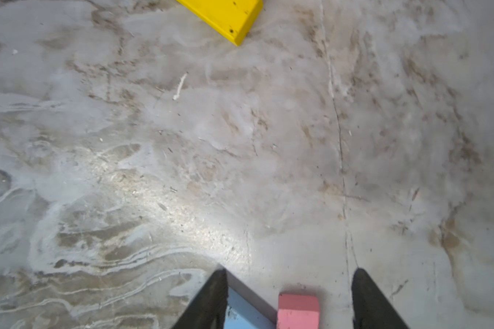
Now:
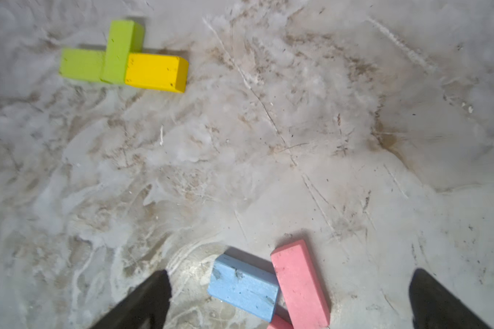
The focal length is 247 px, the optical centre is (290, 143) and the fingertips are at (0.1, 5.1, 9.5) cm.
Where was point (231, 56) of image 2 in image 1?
[327, 38]
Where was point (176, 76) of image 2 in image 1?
[243, 23]
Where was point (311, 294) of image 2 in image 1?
out of view
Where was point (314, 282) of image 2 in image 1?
out of view
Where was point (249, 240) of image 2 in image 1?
[253, 272]
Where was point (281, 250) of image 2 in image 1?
[293, 307]
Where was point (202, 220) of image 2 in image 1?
[200, 224]
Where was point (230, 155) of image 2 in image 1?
[270, 166]
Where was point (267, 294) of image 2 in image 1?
out of view
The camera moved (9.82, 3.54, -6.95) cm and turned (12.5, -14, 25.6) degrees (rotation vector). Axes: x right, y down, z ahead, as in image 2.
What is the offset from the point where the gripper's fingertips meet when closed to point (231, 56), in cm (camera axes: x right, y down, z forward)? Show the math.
In image 1: (327, 38)
Lens distortion: small
Corrected for the turn = (327, 38) rotated by (-12.5, 14, -25.6) degrees = (348, 74)
Shift in x = 348 - 231 = 117 px
Pixels from centre = 348 - 290 = 58 px
Depth = (focal length * move right - pixels from centre * move ahead) / shift = (247 * 9.82 - 58 * (-6.95)) / 117 = (2425.54 - (-403.1)) / 117 = 2828.64 / 117 = 24.2 cm
Right of the camera: about -5.8 cm
Down from the camera: about -8.0 cm
Offset = (right, down, depth) - fingertips = (-5.8, -8.0, 24.2) - (0.1, 5.1, 9.5) = (-5.9, -13.1, 14.7) cm
Between the fingers? no
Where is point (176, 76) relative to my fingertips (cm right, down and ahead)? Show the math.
In image 1: (243, 23)
Lens distortion: small
Corrected for the turn = (243, 23) rotated by (-12.5, 14, -25.6) degrees = (272, 101)
Shift in x = 272 - 176 = 96 px
Pixels from centre = 272 - 290 = -18 px
Depth = (focal length * move right - pixels from centre * move ahead) / shift = (247 * 9.82 - (-18) * (-6.95)) / 96 = (2425.54 - 125.1) / 96 = 2300.44 / 96 = 24.0 cm
Right of the camera: about -11.1 cm
Down from the camera: about -6.1 cm
Offset = (right, down, depth) - fingertips = (-11.1, -6.1, 24.0) - (0.1, 5.1, 9.5) = (-11.2, -11.2, 14.5) cm
Between the fingers? no
